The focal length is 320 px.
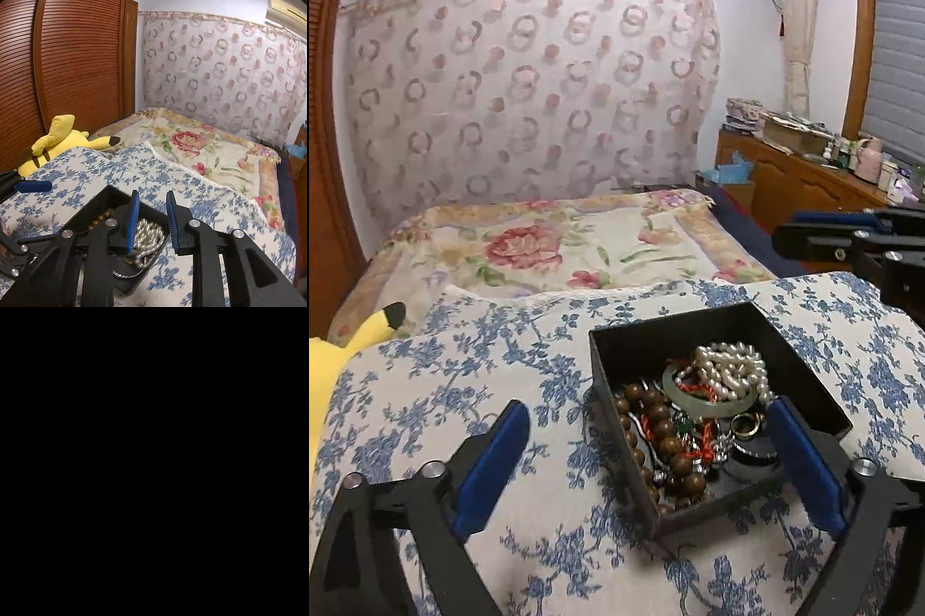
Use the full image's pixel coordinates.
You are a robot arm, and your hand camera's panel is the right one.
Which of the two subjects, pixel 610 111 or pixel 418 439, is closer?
pixel 418 439

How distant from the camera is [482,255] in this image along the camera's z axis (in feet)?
3.128

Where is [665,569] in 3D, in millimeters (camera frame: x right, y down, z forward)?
(23, 148, 138)

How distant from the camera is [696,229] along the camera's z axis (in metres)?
1.103

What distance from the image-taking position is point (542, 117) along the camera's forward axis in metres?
1.624

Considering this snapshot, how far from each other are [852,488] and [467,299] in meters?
0.755

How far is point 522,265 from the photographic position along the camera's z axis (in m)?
0.914

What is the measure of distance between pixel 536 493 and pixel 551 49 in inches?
78.95

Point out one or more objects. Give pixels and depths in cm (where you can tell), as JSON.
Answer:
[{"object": "brown wooden bead string", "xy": [665, 429]}, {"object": "pale green bangle", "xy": [706, 405]}, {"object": "flowered bedspread", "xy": [566, 251], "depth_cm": 97.6}, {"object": "heaped pearl necklace", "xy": [734, 371]}, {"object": "black open box", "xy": [803, 371], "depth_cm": 18.7}, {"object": "blue-flowered cushion", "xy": [450, 387], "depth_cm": 23.9}]

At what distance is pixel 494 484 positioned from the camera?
8.0 centimetres

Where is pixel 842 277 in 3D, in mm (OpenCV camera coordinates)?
(324, -47, 384)

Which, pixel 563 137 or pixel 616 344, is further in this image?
pixel 563 137

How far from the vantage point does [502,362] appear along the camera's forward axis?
0.861 ft

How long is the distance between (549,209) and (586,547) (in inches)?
48.09

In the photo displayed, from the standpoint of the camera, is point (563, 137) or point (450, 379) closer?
point (450, 379)

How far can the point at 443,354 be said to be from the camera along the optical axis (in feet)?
0.876

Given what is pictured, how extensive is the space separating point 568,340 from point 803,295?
10.89 inches

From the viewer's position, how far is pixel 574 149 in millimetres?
1801
